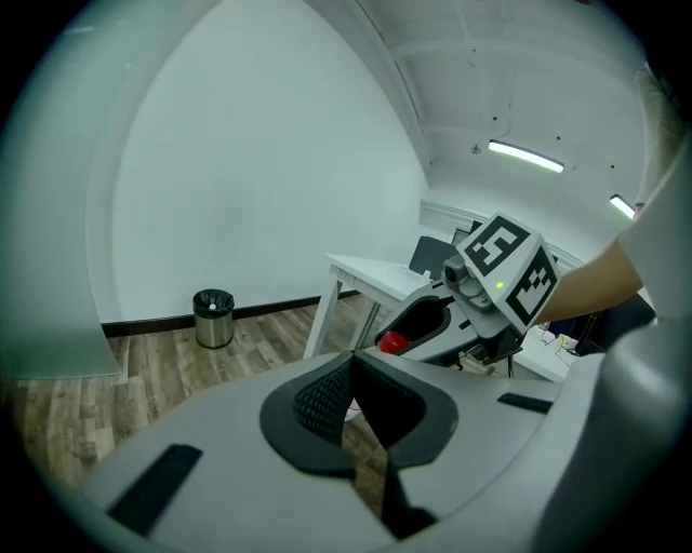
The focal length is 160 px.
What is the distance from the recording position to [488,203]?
2.65 meters

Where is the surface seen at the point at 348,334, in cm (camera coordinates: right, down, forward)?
(0.8, 56.2, 147.9)

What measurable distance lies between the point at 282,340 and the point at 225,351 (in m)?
0.40

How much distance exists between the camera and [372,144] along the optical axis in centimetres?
146.3

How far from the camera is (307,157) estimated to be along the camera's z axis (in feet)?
3.40

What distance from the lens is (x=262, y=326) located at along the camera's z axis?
1157 mm

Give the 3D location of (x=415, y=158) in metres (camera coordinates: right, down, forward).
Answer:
(1.164, -2.005, 2.333)

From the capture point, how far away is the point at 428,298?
0.596 ft

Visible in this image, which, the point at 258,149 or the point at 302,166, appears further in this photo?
the point at 302,166

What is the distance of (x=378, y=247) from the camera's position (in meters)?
2.40

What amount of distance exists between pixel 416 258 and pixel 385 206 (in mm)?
1410

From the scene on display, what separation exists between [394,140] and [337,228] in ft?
4.73

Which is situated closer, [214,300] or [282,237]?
[214,300]

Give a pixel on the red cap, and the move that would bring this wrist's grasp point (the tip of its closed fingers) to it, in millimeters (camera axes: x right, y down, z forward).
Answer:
[390,341], offset (40, 21, 60)

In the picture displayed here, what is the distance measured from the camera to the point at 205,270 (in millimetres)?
819

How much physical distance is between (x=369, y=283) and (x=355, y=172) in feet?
4.59

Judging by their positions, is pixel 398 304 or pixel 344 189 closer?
pixel 398 304

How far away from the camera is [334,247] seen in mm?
1669
